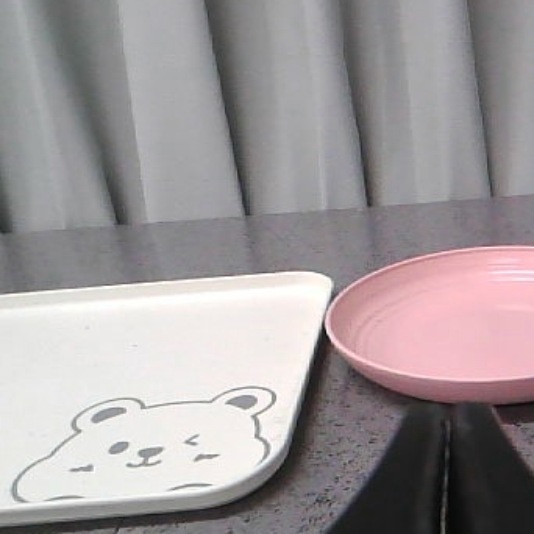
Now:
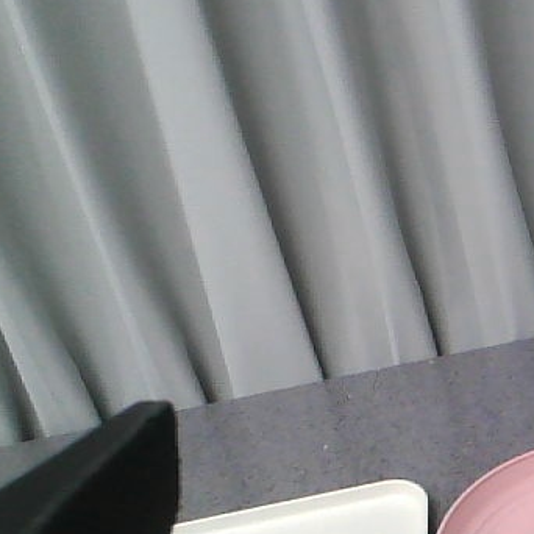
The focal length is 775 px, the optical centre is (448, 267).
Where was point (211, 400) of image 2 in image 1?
[122, 223]
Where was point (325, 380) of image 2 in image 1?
[246, 215]
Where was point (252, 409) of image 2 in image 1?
[163, 231]
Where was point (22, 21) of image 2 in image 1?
out of view
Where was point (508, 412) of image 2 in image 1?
[429, 244]
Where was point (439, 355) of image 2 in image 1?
[369, 205]
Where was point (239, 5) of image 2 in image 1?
out of view
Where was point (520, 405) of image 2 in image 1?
[443, 239]
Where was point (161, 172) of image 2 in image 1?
out of view
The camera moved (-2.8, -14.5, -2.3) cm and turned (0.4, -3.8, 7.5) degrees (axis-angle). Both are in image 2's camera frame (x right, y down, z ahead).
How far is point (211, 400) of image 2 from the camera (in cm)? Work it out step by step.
Same point in image 1: (122, 223)
Lens distortion: small
With the camera's turn undone = (122, 223) rotated by (-0.4, 3.8, -7.5) degrees = (178, 268)
Disparity in y = 268 − 400 = -132 px
Pixels from centre = 268 − 267 = 1 px
Depth = (focal length × move down − pixels from centre × move ahead) / disparity = (775 × (-14.5) − 1 × (-2.3)) / (-132) = (-11237.5 − (-2.3)) / (-132) = -11235.2 / (-132) = 85.1 cm
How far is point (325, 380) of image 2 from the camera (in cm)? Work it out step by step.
Same point in image 1: (246, 215)
Lens distortion: small
With the camera's turn undone = (246, 215) rotated by (-0.4, 3.8, -7.5) degrees = (295, 244)
Disparity in y = 244 − 380 = -136 px
Pixels from centre = 244 − 267 = -23 px
Depth = (focal length × move down − pixels from centre × move ahead) / disparity = (775 × (-14.5) − (-23) × (-2.3)) / (-136) = (-11237.5 − 52.9) / (-136) = -11290.4 / (-136) = 83.0 cm
